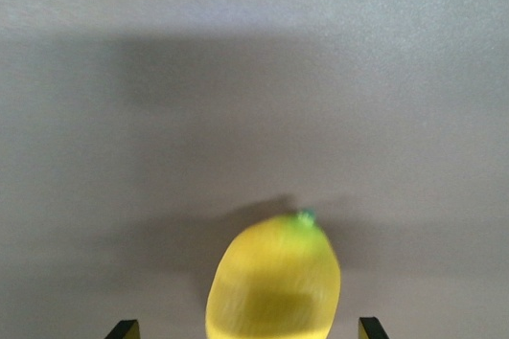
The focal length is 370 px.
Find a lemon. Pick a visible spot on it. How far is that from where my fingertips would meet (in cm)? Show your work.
Where the fingertips would meet: pixel (250, 323), depth ~ 16.4 cm
Lemon: pixel (275, 289), depth ~ 15.2 cm
Ahead = object depth - fingertip depth = 15.2 - 16.4 = -1.2 cm
Right of the fingertips ~ 1.1 cm
Down from the fingertips ~ -1.8 cm
Total distance = sqrt(ahead**2 + right**2 + down**2) = sqrt((-1.2)**2 + 1.1**2 + (-1.8)**2) = 2.4 cm
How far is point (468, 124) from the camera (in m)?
0.175
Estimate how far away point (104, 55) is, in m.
0.167
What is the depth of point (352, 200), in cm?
19.3
